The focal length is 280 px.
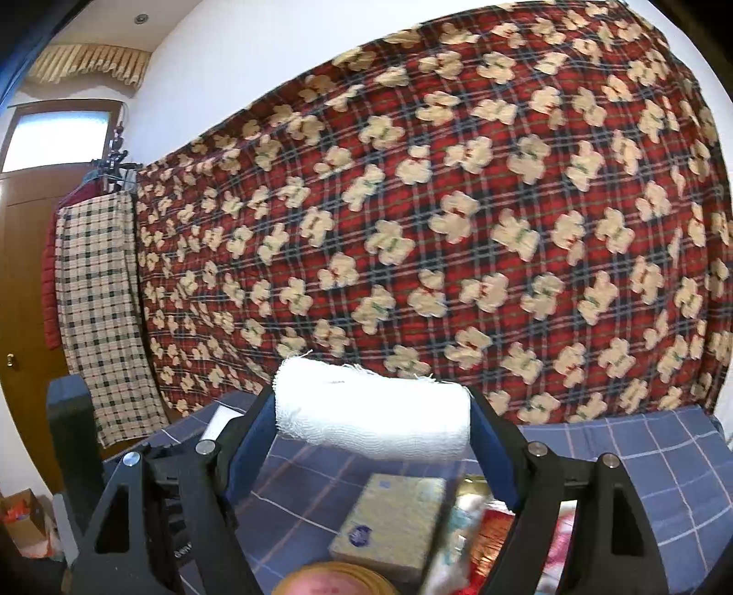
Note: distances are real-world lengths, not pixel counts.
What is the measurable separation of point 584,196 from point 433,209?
0.818 feet

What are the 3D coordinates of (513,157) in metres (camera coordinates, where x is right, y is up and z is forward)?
(0.208, 0.230, 0.324)

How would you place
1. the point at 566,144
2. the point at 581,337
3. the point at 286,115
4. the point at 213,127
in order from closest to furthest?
the point at 566,144
the point at 581,337
the point at 286,115
the point at 213,127

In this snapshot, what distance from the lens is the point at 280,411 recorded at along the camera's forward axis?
0.099 m

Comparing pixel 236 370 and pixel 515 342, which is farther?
pixel 236 370

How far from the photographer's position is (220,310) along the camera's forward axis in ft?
2.063

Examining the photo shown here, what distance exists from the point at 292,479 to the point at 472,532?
27.8 cm

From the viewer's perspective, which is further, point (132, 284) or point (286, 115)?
point (132, 284)

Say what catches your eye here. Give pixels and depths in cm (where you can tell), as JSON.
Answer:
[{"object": "white gauze roll", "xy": [371, 419], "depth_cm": 9.6}, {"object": "yellow-green tissue pack", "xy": [393, 522], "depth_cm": 23.0}, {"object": "checked cloth", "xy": [101, 320]}]

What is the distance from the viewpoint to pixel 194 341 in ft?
2.555

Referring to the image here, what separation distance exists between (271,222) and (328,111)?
9.80 inches

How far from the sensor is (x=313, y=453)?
1.445ft

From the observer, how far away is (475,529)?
211 millimetres

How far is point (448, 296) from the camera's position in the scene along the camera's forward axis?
425mm

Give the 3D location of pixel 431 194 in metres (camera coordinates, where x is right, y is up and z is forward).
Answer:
(0.091, 0.181, 0.387)

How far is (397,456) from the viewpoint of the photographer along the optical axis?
0.320 feet

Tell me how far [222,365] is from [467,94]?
0.889 m

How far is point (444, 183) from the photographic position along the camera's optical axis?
14.77 inches
